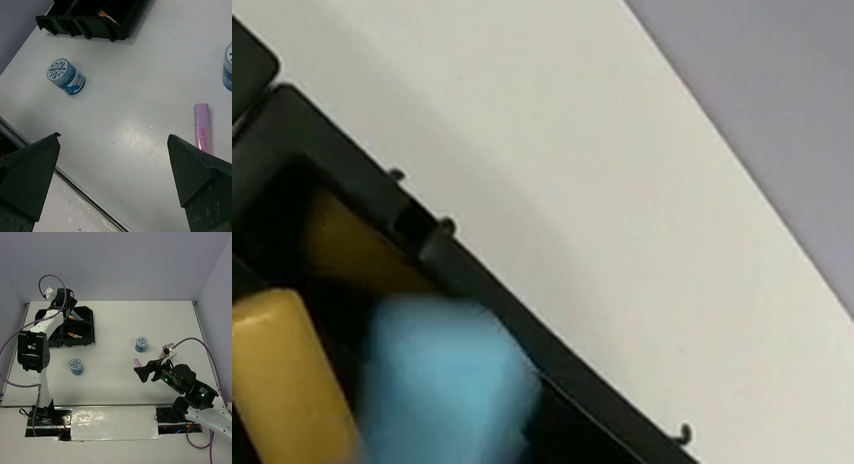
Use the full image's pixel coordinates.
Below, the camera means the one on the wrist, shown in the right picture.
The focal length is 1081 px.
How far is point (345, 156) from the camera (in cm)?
19.7
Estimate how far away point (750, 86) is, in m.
0.329
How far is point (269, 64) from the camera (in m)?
0.188
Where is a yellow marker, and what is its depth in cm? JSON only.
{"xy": [280, 380], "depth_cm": 24.8}
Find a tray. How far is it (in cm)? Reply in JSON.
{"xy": [630, 437], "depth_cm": 23.6}
